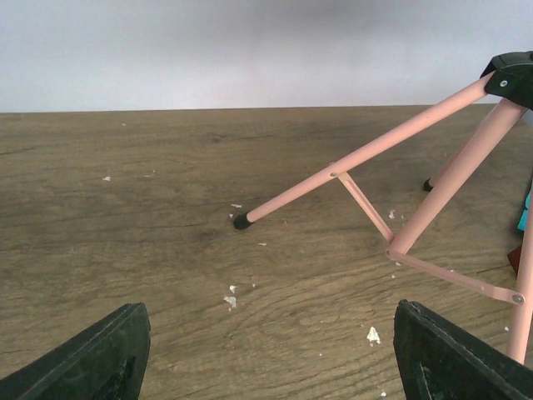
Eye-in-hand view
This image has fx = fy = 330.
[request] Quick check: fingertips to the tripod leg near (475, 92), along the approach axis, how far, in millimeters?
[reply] 178 millimeters.
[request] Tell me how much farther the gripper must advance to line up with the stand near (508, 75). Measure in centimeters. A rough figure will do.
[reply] 17 centimeters.
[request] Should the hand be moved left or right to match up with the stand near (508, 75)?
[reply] Right.
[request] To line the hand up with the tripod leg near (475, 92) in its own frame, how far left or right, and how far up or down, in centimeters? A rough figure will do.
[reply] 15 centimeters right; 5 centimeters up.
